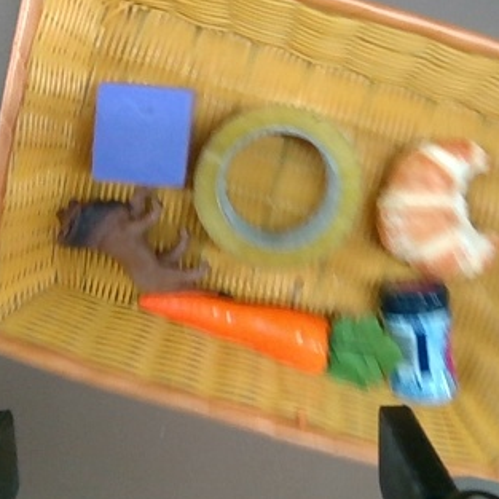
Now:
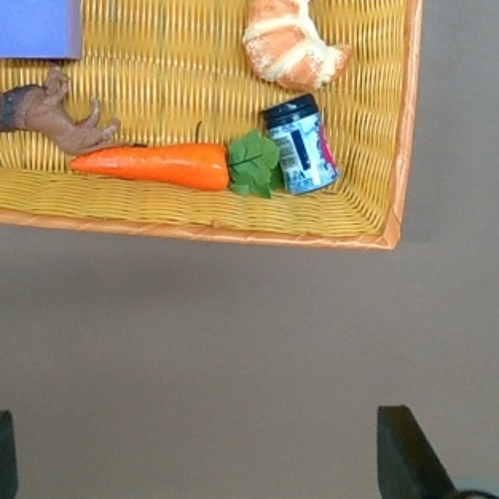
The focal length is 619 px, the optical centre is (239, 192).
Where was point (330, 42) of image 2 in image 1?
[480, 227]
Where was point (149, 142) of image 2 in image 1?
[237, 292]
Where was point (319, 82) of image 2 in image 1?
[462, 279]
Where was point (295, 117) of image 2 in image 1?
[422, 309]
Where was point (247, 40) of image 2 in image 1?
[386, 208]
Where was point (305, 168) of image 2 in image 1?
[423, 379]
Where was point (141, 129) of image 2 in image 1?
[230, 271]
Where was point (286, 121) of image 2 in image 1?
[409, 311]
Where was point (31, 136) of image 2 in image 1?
[99, 257]
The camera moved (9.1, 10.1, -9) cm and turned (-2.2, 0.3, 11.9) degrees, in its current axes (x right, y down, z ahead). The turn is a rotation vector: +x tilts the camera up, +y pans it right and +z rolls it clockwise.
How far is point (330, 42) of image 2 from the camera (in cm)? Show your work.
Match in image 1: (480, 227)
Lens distortion: small
Without the rotation = (480, 227) rotated by (2.2, -0.3, -11.9) degrees = (476, 153)
Disparity in x = 476 - 330 = 146 px
Pixels from centre = 476 - 239 = 237 px
Depth = (focal length * move right - pixels from centre * move ahead) / disparity = (619 * 9.1 - 237 * (-9)) / 146 = (5632.9 - (-2133)) / 146 = 7765.9 / 146 = 53.2 cm
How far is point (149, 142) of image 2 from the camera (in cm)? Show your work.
Match in image 1: (237, 292)
Lens distortion: small
Without the rotation = (237, 292) rotated by (2.2, -0.3, -11.9) degrees = (252, 267)
Disparity in y = 267 - 142 = 125 px
Pixels from centre = 267 - 192 = 75 px
Depth = (focal length * move down - pixels from centre * move ahead) / disparity = (619 * 10.1 - 75 * (-9)) / 125 = (6251.9 - (-675)) / 125 = 6926.9 / 125 = 55.4 cm
